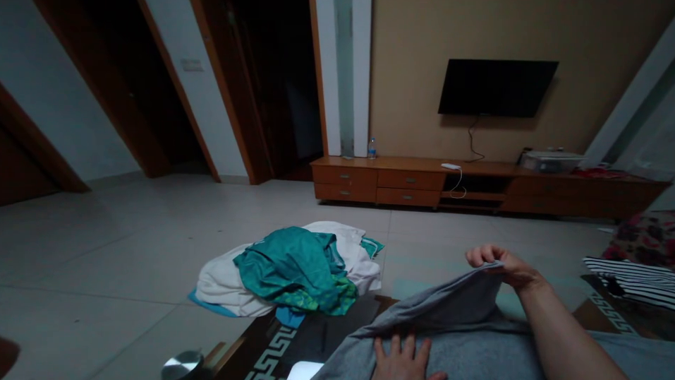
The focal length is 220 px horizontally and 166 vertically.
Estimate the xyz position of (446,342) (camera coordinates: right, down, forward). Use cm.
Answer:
(19.2, 36.2, 32.1)

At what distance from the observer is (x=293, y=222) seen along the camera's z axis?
1757 millimetres

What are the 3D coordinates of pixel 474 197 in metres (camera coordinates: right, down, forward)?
(1.073, 0.070, 1.574)

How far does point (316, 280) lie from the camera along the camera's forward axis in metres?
0.465

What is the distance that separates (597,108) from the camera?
1.410 m

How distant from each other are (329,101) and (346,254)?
5.895ft

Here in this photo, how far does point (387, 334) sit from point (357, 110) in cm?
196.1

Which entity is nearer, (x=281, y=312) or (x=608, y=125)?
(x=281, y=312)

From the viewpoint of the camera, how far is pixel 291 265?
49.8 cm

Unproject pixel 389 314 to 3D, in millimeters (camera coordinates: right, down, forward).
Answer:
(89, 294, 346)

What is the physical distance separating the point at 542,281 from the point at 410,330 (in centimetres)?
25.8

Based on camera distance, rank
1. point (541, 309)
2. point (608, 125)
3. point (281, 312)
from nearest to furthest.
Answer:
point (541, 309)
point (281, 312)
point (608, 125)

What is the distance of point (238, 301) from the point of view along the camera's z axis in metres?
0.463

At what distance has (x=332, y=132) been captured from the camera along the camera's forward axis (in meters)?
2.076

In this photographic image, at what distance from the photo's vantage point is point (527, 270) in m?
0.291

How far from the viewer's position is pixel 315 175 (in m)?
1.884

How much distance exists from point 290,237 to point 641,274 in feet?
3.148

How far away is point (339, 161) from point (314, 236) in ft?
5.504

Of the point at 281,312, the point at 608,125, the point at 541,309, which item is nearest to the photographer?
the point at 541,309

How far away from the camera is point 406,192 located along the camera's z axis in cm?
170.4

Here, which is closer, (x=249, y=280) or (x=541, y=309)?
(x=541, y=309)

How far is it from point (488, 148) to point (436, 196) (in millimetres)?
759
